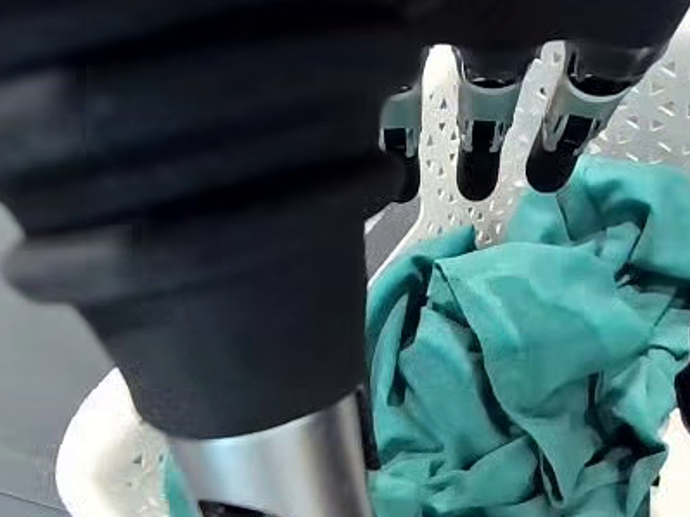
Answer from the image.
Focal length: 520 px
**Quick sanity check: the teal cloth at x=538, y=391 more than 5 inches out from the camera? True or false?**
True.

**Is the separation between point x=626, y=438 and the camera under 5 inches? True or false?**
False.

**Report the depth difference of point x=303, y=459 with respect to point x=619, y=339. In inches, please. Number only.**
-5.8

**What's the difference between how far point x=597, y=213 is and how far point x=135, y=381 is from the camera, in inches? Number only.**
7.8

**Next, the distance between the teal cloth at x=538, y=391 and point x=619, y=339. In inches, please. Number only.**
1.6

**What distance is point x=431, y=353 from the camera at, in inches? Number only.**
8.5

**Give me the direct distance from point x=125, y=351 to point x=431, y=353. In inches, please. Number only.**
6.7

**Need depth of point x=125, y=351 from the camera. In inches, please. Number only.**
2.4

